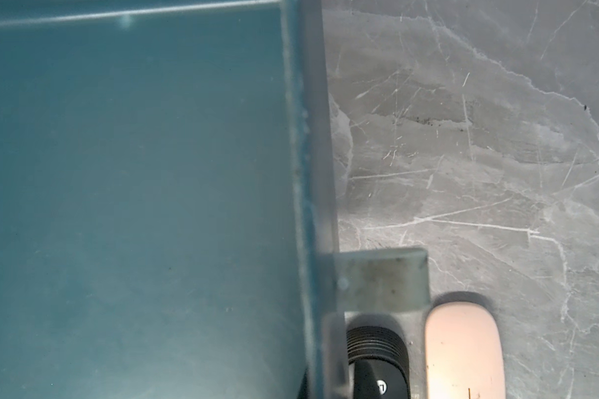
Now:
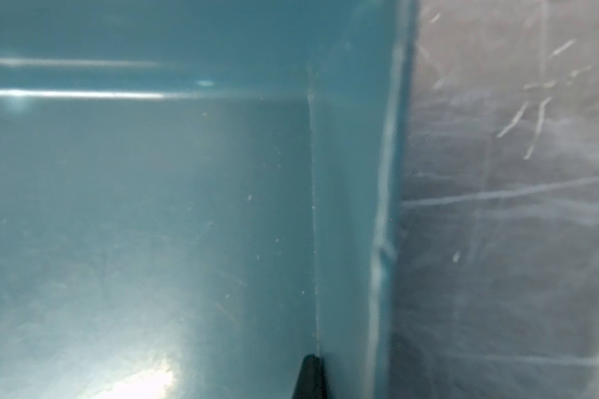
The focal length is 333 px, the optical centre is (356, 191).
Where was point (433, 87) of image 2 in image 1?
[366, 142]
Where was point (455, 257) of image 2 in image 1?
[370, 195]
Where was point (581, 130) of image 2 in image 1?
[404, 159]
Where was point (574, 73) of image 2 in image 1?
[402, 144]
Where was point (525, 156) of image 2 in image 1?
[390, 165]
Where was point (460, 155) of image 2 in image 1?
[373, 163]
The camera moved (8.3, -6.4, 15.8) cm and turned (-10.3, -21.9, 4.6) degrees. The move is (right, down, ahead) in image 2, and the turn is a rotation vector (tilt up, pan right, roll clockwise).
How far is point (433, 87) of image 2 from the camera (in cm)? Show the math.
Same point in image 1: (366, 142)
Lens distortion: small, but non-square pixels can throw off triangulation
Depth by eye ~ 8.2 cm
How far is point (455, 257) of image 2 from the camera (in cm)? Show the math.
Same point in image 1: (370, 195)
Lens distortion: small
Corrected for the turn = (370, 195) rotated by (10.3, 21.9, -4.6) degrees = (506, 124)
Parallax in y = 124 - 257 = -133 px
Pixels from centre = 124 - 191 = -67 px
Depth = (focal length * move down - pixels from centre * move ahead) / parallax = (333 * (-6.4) - (-67) * 15.8) / (-133) = (-2131.2 - (-1058.6)) / (-133) = -1072.6 / (-133) = 8.1 cm
